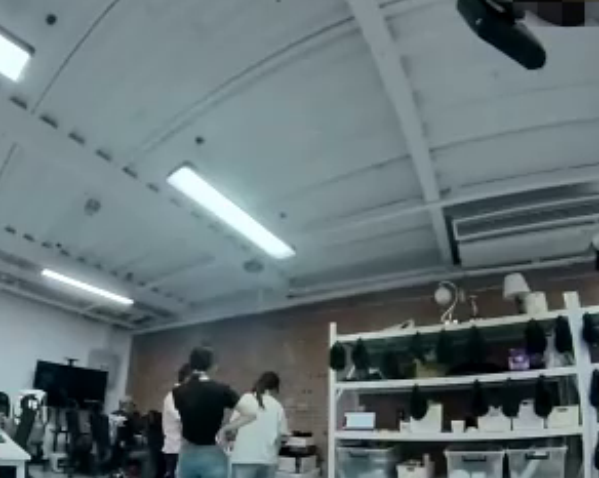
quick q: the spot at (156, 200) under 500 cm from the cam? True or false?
True.
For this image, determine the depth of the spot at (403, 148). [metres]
It's roughly 2.156 m from the lens.
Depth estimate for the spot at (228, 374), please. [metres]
Estimated at 3.848 m.
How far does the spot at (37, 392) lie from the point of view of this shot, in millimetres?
Roughly 2790 mm.
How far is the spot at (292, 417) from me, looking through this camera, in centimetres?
Approximately 312.2 cm.
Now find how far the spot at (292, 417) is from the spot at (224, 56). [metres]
Straight line: 3.360 m.
